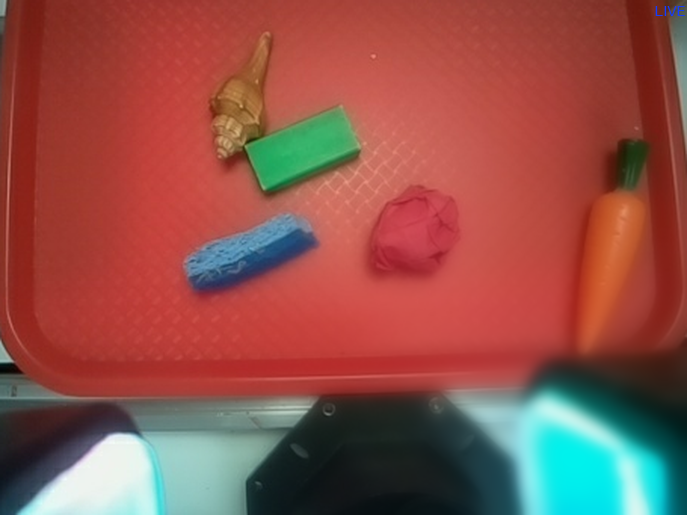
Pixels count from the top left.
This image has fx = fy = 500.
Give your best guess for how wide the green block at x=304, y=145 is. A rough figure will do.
About 3 centimetres.
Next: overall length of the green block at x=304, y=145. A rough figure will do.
About 6 centimetres.
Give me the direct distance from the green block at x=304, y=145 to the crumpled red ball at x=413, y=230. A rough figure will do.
About 8 centimetres.
